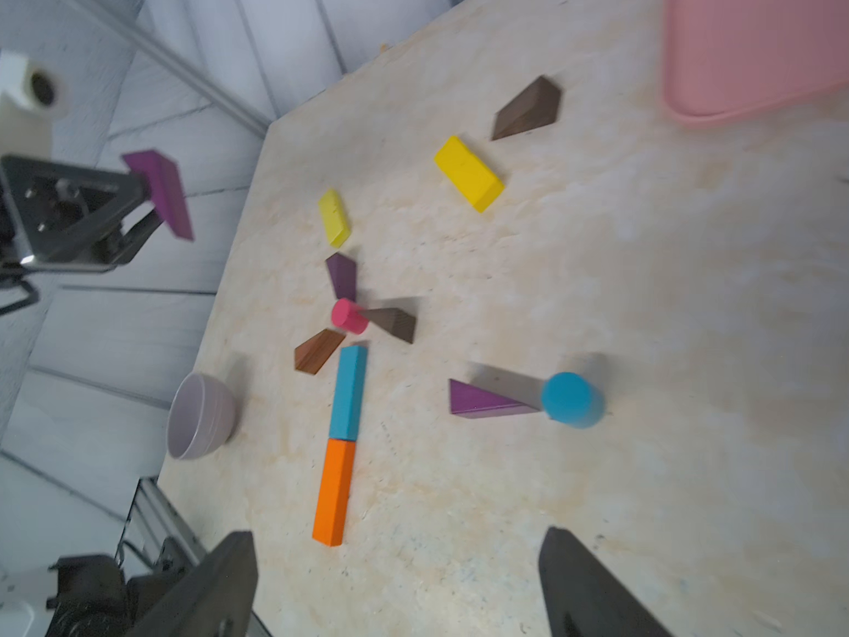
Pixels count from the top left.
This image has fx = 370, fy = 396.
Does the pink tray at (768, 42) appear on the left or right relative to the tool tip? Right.
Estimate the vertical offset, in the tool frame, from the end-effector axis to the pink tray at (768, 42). 132 millimeters up.
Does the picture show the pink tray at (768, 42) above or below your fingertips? Above.
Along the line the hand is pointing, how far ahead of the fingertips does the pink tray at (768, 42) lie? 212 millimeters.
